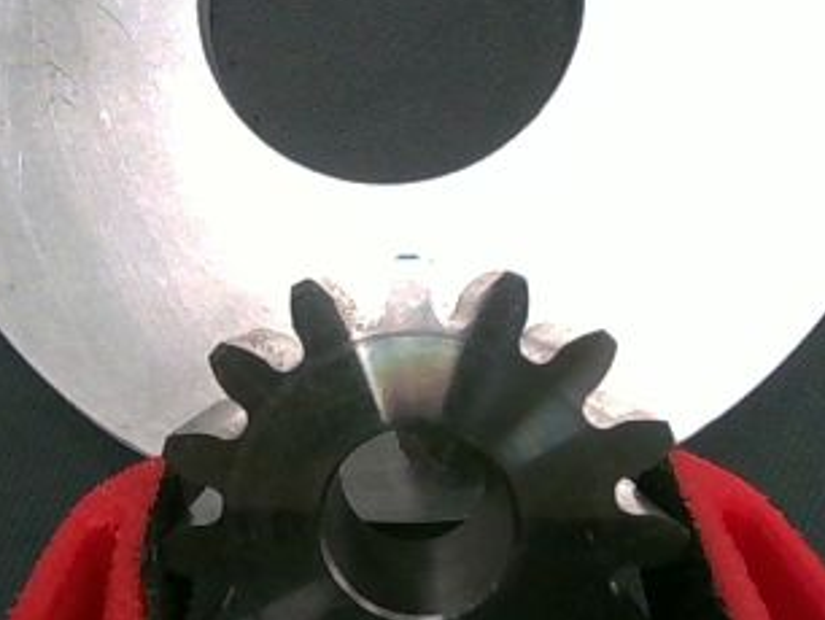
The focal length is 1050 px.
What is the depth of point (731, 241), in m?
0.13
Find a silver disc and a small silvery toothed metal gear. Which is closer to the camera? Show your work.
Silver disc: pixel (694, 198), depth ≈ 12.9 cm
Small silvery toothed metal gear: pixel (483, 532), depth ≈ 8.8 cm
Compare the depths: 8.8 < 12.9
Closer to the camera: small silvery toothed metal gear
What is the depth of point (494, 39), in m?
0.14
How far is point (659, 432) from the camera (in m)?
0.08
